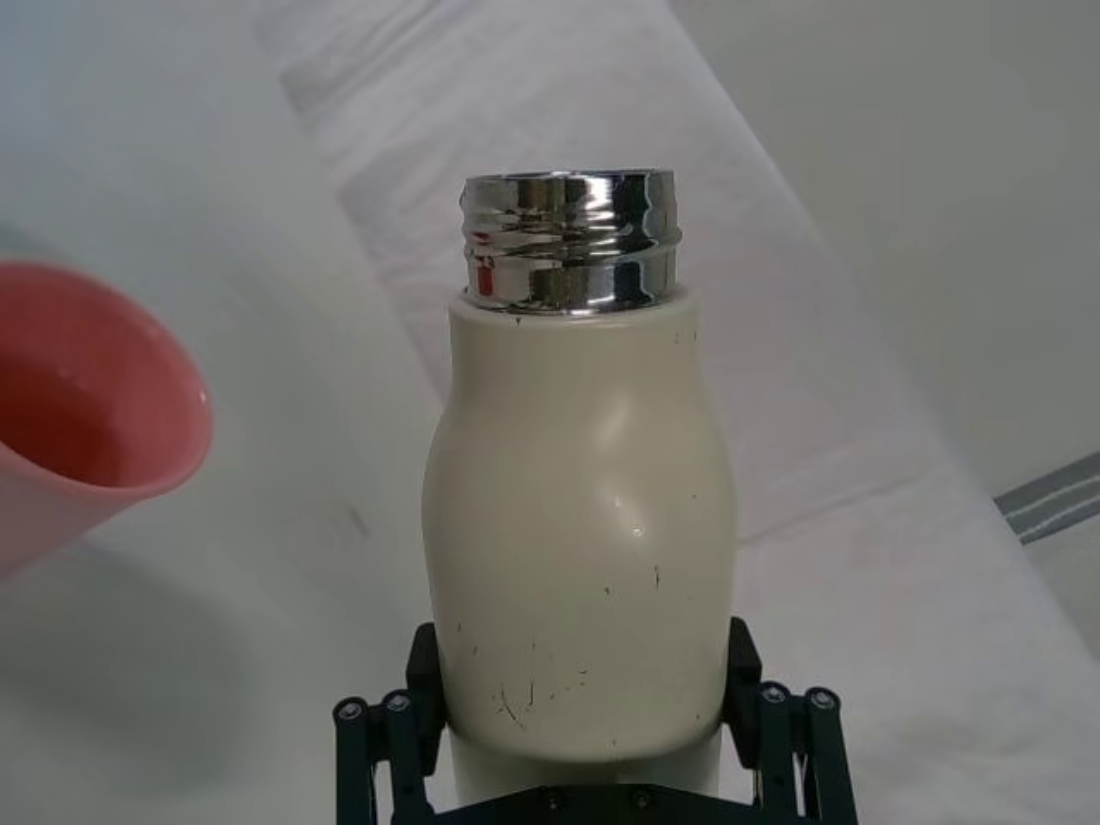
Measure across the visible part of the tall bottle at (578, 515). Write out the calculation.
True span ~ 11.4 cm
Opposite edges: (533, 173), (611, 765)
Span in pixels = sqrt((611 - 533)**2 + (765 - 173)**2) = 597 px
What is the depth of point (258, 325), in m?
0.38
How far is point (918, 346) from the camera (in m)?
0.69
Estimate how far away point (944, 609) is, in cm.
46.7
